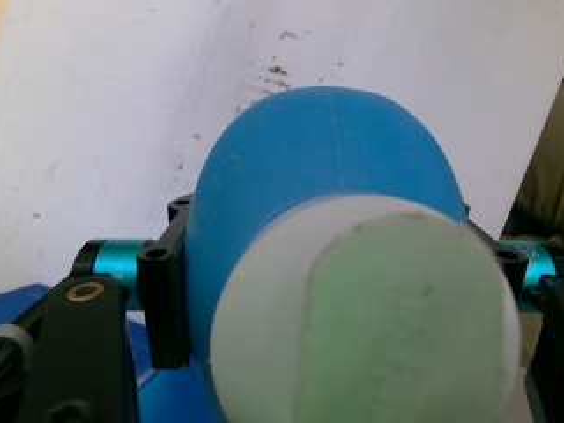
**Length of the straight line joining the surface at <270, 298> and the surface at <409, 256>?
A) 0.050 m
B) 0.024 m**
B

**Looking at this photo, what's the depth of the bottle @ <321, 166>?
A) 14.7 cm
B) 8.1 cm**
B

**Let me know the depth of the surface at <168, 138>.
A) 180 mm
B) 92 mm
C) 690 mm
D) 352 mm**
D

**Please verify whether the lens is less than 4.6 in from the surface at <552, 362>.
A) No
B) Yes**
B

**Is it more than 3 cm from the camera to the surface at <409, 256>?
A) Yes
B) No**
A

